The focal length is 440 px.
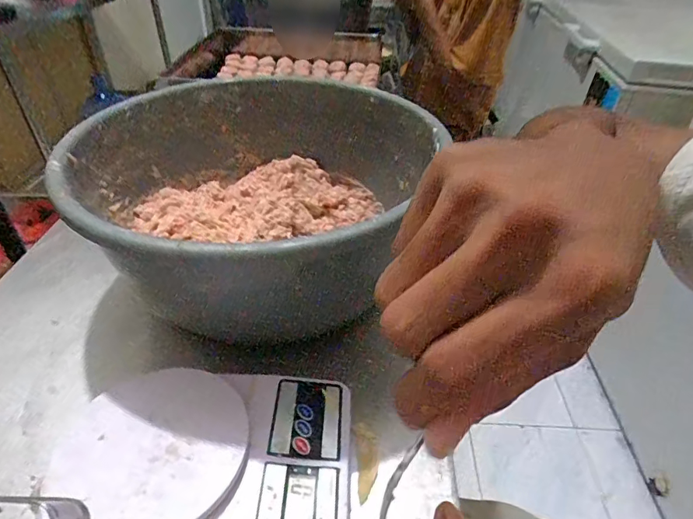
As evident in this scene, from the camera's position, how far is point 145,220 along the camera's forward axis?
455 millimetres

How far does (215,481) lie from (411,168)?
37.3cm

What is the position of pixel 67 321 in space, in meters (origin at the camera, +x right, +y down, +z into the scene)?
(-0.288, 0.064, 0.458)

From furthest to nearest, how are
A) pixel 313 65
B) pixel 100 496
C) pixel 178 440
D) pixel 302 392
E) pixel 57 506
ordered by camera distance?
1. pixel 313 65
2. pixel 302 392
3. pixel 178 440
4. pixel 100 496
5. pixel 57 506

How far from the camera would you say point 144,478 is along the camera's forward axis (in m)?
0.308

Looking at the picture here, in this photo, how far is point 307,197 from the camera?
0.554m

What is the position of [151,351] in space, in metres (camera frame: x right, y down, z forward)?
(-0.172, 0.081, 0.392)

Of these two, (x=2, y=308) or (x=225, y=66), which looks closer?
(x=2, y=308)

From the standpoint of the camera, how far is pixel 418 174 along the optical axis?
51.2cm

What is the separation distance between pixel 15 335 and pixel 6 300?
0.182 feet

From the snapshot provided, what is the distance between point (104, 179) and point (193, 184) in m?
0.124

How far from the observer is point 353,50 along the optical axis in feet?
3.342

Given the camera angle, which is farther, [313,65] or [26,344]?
[313,65]

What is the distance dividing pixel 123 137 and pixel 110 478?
350 mm

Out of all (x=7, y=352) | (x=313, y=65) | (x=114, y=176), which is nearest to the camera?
(x=7, y=352)

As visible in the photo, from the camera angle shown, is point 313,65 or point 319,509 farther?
point 313,65

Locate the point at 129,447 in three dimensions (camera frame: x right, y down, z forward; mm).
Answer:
(-158, 137, 324)

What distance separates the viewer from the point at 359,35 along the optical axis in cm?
95.8

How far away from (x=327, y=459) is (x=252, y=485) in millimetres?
58

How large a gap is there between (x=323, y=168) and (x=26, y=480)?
452 mm

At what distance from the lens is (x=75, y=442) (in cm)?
32.7

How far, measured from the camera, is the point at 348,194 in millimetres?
573

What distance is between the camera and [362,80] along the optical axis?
0.947 m
